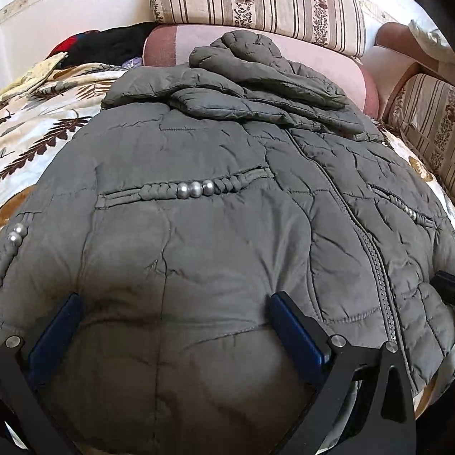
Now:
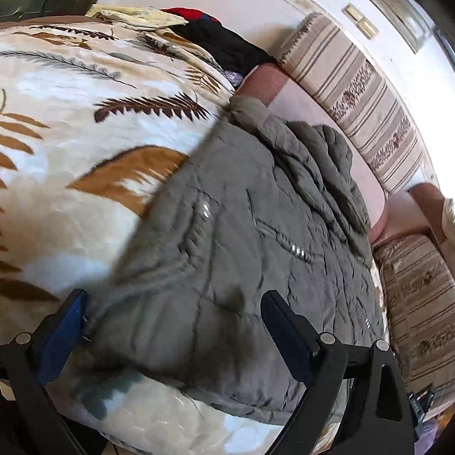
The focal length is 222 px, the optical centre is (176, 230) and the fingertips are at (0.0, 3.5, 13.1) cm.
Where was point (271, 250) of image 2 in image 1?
[130, 218]
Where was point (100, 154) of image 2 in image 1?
out of view
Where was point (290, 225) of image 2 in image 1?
[174, 165]
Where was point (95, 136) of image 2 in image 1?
out of view
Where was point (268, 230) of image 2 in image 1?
[124, 195]
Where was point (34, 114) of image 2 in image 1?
out of view
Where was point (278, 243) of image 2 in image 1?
[145, 201]
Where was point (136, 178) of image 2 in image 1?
out of view
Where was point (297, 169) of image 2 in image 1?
[185, 95]
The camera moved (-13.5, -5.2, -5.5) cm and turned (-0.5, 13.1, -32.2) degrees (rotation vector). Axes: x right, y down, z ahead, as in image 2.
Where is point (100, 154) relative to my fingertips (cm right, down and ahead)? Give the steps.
Same point in image 1: out of view, so can't triangulate
Estimated depth ≈ 15.6 cm
Right of the camera ≈ -5.8 cm
Down from the camera ≈ -5.8 cm
From the fingertips = (right, down, depth) − fingertips = (-5.8, -5.8, 15.6) − (0.0, 3.5, 13.1) = (-5.8, -9.3, 2.5) cm
Would the fingertips close on that exact spot? no
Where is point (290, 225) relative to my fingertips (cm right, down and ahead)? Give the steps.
Same point in image 1: (174, 165)
Lens distortion: too large to triangulate
Estimated depth ≈ 22.4 cm
Right of the camera ≈ 12.7 cm
Down from the camera ≈ -0.6 cm
From the fingertips = (right, down, depth) − fingertips = (12.7, -0.6, 22.4) − (0.0, 3.5, 13.1) = (12.7, -4.1, 9.3) cm
Would the fingertips close on that exact spot? no
